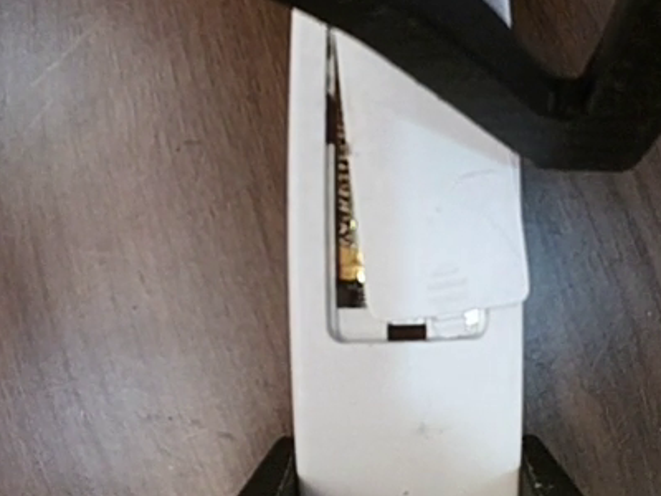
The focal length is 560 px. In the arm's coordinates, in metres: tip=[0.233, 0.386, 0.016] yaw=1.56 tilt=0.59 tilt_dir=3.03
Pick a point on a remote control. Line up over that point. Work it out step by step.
Remote control: at (408, 434)
Going straight down, the gripper lands at: (408, 465)
Offset right in the picture ≈ -0.001 m
Offset up in the picture ≈ 0.012 m
Picture right, in the arm's axes = (cos(yaw), sin(yaw)) = (cos(1.56), sin(1.56)) = (0.011, 1.000)
Picture up, in the arm's axes = (-sin(yaw), cos(yaw)) = (-1.000, 0.011)
Move = offset right × picture right + offset up × picture up = -0.001 × (0.011, 1.000) + 0.012 × (-1.000, 0.011) = (-0.012, -0.001) m
Target = tip + move = (0.233, 0.386) + (-0.012, -0.001) = (0.221, 0.385) m
Length of the move = √((-0.012)² + (-0.001)²) = 0.012 m
Lined up before the move (within 0.02 m)? 0.012 < 0.02, so yes
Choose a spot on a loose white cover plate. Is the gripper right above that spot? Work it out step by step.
Loose white cover plate: at (433, 202)
Going straight down, the gripper lands at: (408, 465)
Offset right in the picture ≈ 0.003 m
Offset up in the picture ≈ 0.046 m
Picture right, in the arm's axes = (cos(yaw), sin(yaw)) = (cos(1.56), sin(1.56)) = (0.011, 1.000)
Picture up, in the arm's axes = (-sin(yaw), cos(yaw)) = (-1.000, 0.011)
Move = offset right × picture right + offset up × picture up = 0.003 × (0.011, 1.000) + 0.046 × (-1.000, 0.011) = (-0.046, 0.004) m
Target = tip + move = (0.233, 0.386) + (-0.046, 0.004) = (0.187, 0.390) m
Length of the move = √((-0.046)² + 0.004²) = 0.046 m
Lined up (within 0.02 m)? 0.046 ≥ 0.02, so no
